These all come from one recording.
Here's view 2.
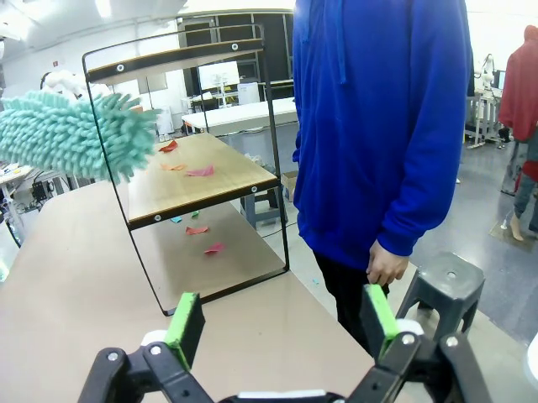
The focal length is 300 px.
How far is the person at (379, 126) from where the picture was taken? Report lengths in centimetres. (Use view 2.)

44.0 centimeters.

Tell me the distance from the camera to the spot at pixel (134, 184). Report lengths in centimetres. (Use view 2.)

45.4 centimeters.

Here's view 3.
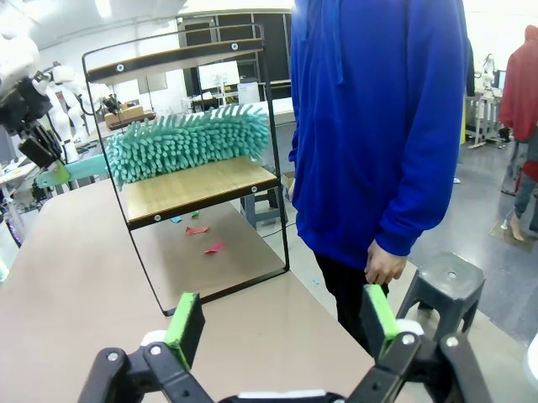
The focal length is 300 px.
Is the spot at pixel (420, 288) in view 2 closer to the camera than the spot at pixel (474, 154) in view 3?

Yep.

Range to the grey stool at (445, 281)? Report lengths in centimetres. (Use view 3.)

95.3 centimeters.

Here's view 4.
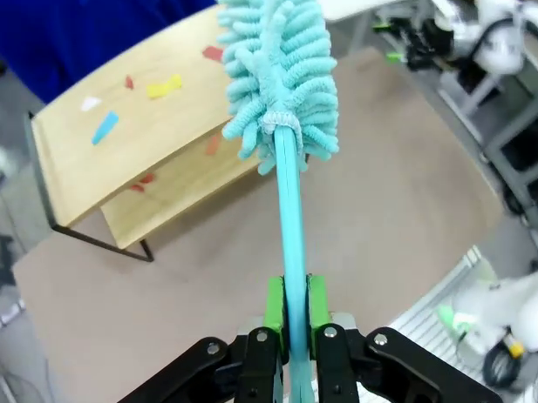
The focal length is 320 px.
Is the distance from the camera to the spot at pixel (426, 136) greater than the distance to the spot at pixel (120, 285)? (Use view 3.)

Nope.

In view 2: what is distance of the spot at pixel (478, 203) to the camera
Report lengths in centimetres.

210.7 centimeters.

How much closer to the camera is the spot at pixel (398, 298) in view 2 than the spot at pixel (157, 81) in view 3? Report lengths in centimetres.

445.7 centimeters.

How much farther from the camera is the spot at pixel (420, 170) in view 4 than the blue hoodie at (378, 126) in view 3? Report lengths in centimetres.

29.0 centimeters.

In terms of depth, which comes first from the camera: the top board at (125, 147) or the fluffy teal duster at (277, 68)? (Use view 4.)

The fluffy teal duster.

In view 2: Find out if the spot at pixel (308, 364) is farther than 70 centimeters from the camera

Nope.

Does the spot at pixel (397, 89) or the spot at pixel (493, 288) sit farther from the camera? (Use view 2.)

The spot at pixel (493, 288).

